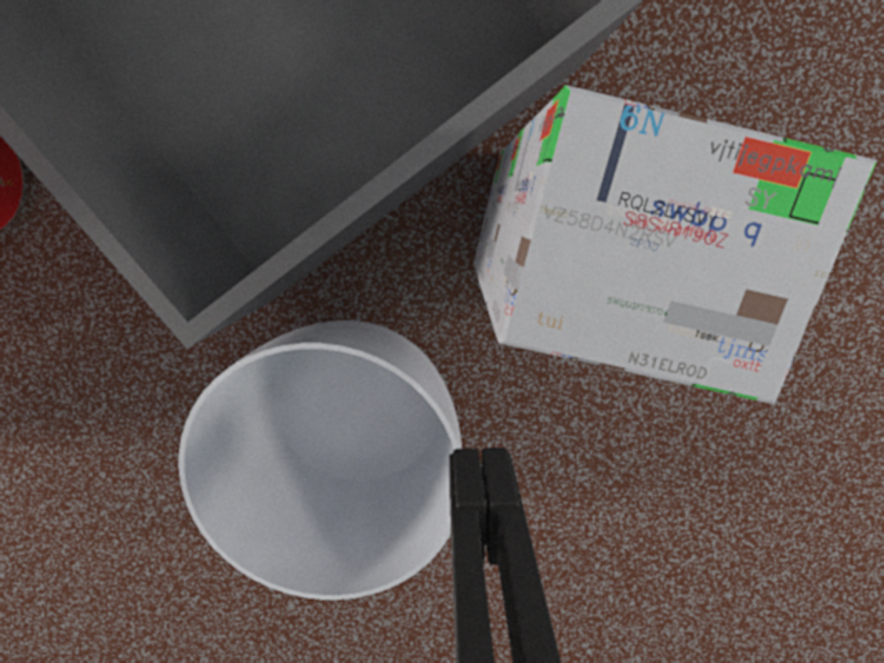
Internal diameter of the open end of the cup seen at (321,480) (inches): 3.4
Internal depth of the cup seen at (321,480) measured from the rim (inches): 2.3
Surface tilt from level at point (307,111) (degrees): 0
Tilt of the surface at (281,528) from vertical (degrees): 5
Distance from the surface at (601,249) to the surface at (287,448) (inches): 7.0
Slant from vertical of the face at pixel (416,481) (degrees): 13
